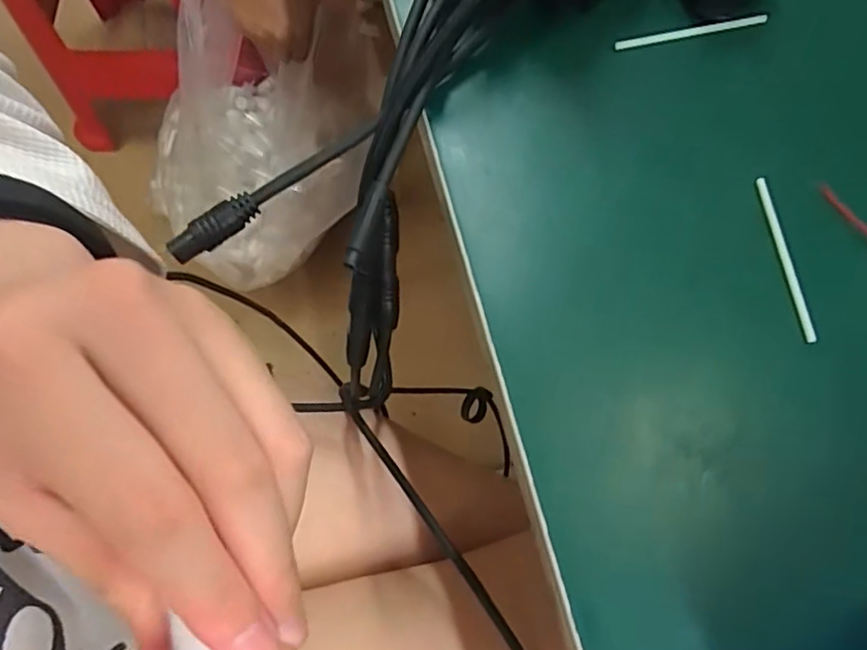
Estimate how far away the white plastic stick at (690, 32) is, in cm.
22.3
